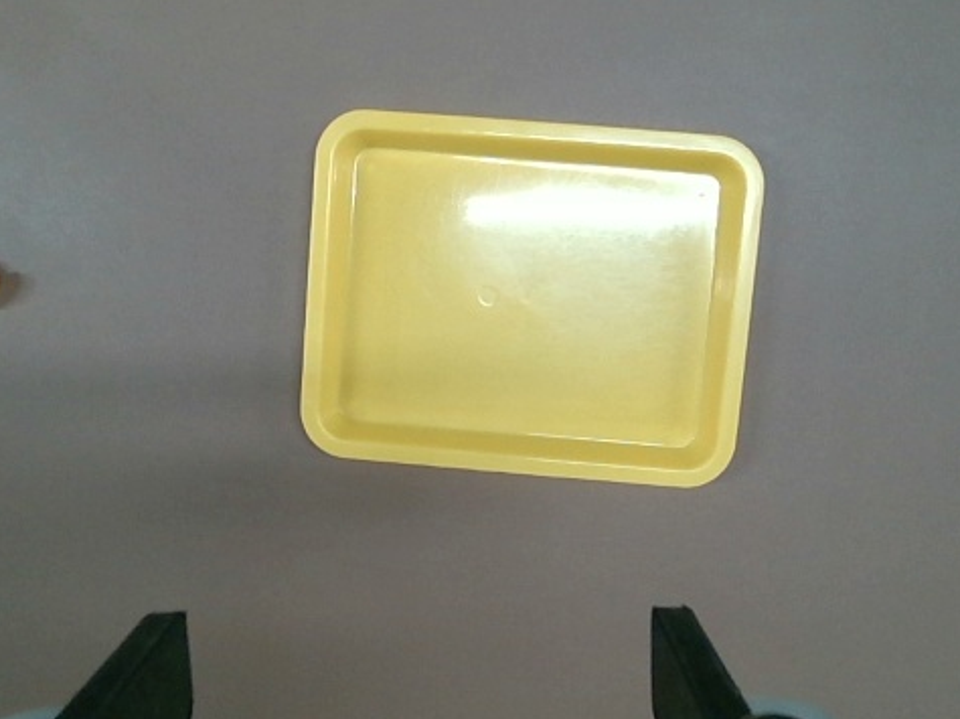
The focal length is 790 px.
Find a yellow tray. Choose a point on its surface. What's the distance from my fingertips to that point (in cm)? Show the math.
Where the fingertips would meet: at (421, 622), depth ≈ 16.4 cm
Yellow tray: at (527, 306), depth ≈ 61.3 cm
Ahead = object depth − fingertip depth = 61.3 − 16.4 = 44.9 cm
Right of the fingertips ≈ 5.4 cm
Down from the fingertips ≈ -8.4 cm
Straight-line distance = √(ahead² + right² + down²) = √(44.9² + 5.4² + (-8.4)²) = 46.0 cm
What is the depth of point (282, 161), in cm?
61.2
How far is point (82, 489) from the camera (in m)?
0.65
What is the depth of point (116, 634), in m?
0.65
